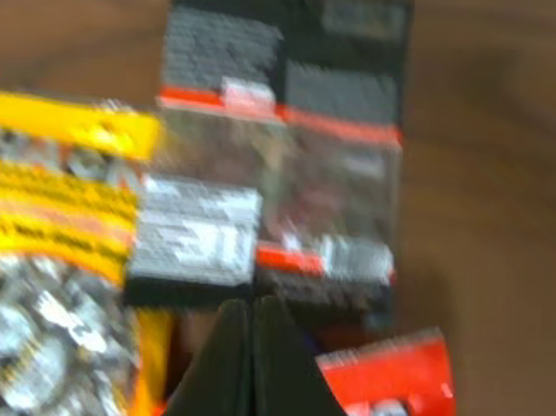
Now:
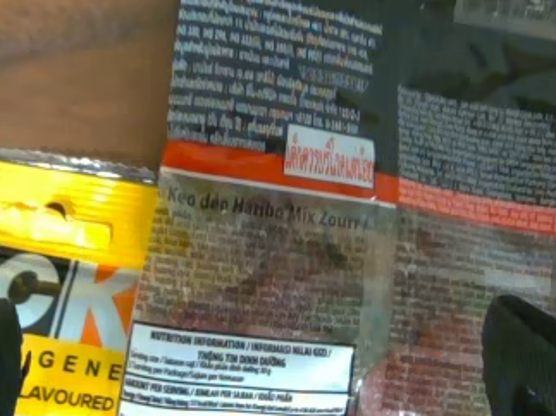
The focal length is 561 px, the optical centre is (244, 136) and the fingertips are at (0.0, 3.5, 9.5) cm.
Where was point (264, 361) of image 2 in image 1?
[213, 197]
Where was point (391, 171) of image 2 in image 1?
[283, 106]
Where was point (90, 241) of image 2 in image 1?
[120, 142]
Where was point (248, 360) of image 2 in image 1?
[205, 196]
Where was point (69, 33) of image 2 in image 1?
[110, 37]
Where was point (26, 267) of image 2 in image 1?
[88, 154]
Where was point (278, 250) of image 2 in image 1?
[222, 144]
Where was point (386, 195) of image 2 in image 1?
[280, 119]
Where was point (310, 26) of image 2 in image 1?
[240, 33]
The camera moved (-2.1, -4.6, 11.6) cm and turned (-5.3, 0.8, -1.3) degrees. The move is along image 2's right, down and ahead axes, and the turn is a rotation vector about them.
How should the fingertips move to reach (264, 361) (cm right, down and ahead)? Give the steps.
Same point in image 1: (213, 197)
Lens distortion: small
Without the rotation = (213, 197) rotated by (5.3, -0.8, 1.3) degrees = (205, 144)
Disparity in y = 144 - 361 = -217 px
Pixels from centre = 144 - 136 = 8 px
Depth = (focal length * move down - pixels from centre * move ahead) / disparity = (561 * (-4.6) - 8 * 11.6) / (-217) = (-2580.6 - 92.8) / (-217) = -2673.4 / (-217) = 12.3 cm
Right of the camera = (x - centre x) * depth / focal length = (264 - 244) * 12.3 / 561 = 0.4 cm
Down from the camera = (y - centre y) * depth / focal length = (361 - 136) * 12.3 / 561 = 4.9 cm
From the fingertips = (right, down, depth) - fingertips = (0.4, 4.9, 12.3) - (0.0, 3.5, 9.5) = (0.4, 1.4, 2.8) cm
Between the fingers? no
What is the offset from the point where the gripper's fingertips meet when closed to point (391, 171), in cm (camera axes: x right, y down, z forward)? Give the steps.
Same point in image 1: (283, 106)
Lens distortion: small
Without the rotation = (283, 106) rotated by (5.3, -0.8, 1.3) degrees = (277, 54)
Disparity in y = 54 - 171 = -117 px
Pixels from centre = 54 - 136 = -82 px
Depth = (focal length * move down - pixels from centre * move ahead) / disparity = (561 * (-4.6) - (-82) * 11.6) / (-117) = (-2580.6 - (-951.2)) / (-117) = -1629.4 / (-117) = 13.9 cm
Right of the camera = (x - centre x) * depth / focal length = (391 - 244) * 13.9 / 561 = 3.6 cm
Down from the camera = (y - centre y) * depth / focal length = (171 - 136) * 13.9 / 561 = 0.9 cm
From the fingertips = (right, down, depth) - fingertips = (3.6, 0.9, 13.9) - (0.0, 3.5, 9.5) = (3.6, -2.6, 4.4) cm
Between the fingers? no
